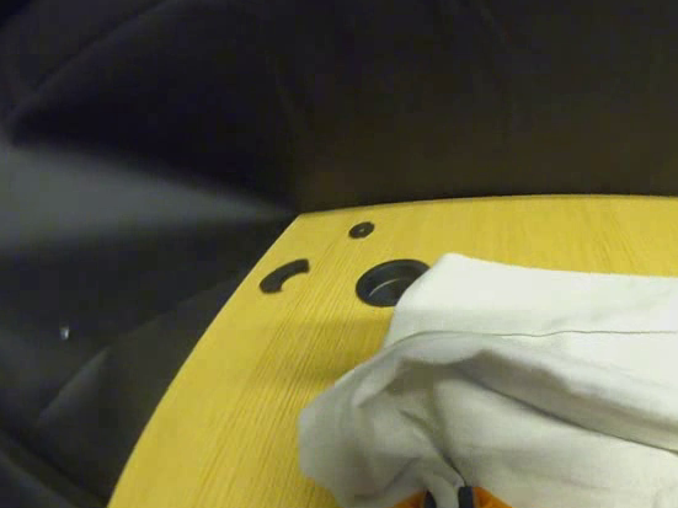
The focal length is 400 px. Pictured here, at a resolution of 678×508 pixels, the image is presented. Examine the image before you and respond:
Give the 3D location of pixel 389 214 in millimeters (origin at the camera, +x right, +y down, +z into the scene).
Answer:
(46, -43, 372)

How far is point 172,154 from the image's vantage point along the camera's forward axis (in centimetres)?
37.8

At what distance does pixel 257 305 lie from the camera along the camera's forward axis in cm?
30.7

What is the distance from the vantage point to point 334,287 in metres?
0.29

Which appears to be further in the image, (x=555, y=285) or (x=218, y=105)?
(x=218, y=105)

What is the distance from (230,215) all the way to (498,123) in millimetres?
292

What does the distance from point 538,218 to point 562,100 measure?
118 millimetres

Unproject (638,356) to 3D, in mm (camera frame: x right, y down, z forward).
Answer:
(145, 53, 146)

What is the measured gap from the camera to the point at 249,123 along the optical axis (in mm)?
341

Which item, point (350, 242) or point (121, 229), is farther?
point (121, 229)

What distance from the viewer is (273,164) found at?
37.3 cm

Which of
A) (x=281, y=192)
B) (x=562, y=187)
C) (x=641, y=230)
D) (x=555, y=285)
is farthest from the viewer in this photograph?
(x=281, y=192)

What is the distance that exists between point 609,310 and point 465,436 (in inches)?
4.65

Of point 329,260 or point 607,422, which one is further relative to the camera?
point 329,260

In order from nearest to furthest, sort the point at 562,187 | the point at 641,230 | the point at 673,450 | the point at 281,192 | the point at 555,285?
the point at 673,450, the point at 555,285, the point at 641,230, the point at 562,187, the point at 281,192

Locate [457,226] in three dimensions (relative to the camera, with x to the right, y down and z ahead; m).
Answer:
(0.097, -0.027, 0.318)

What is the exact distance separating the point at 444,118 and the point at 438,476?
0.947ft

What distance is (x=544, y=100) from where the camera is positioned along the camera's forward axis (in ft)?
0.85

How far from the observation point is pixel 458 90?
10.86 inches

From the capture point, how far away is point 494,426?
0.13 meters

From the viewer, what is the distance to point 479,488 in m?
0.11

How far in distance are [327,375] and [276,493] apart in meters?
0.08

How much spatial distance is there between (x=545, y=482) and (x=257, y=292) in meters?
0.27
